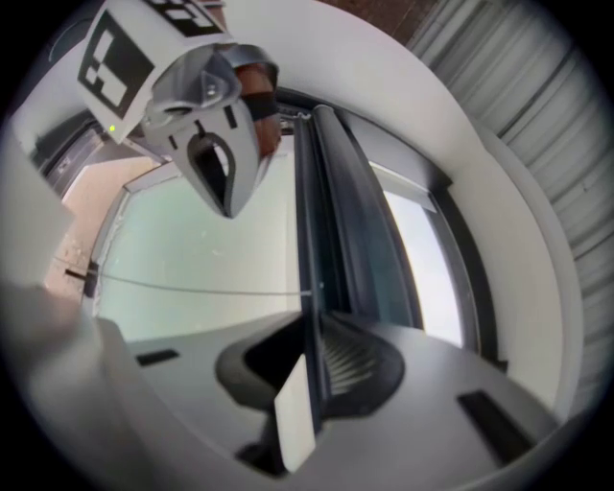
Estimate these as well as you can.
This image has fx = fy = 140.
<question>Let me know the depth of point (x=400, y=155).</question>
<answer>42.9 cm.</answer>
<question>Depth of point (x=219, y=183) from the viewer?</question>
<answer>13.1 cm.</answer>
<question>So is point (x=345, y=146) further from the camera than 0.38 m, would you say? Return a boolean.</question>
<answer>False</answer>
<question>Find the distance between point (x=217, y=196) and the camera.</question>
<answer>12.6 cm.</answer>
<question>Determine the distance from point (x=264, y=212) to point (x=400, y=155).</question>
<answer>50.9 cm.</answer>
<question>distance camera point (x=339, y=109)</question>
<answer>30.4 cm.</answer>
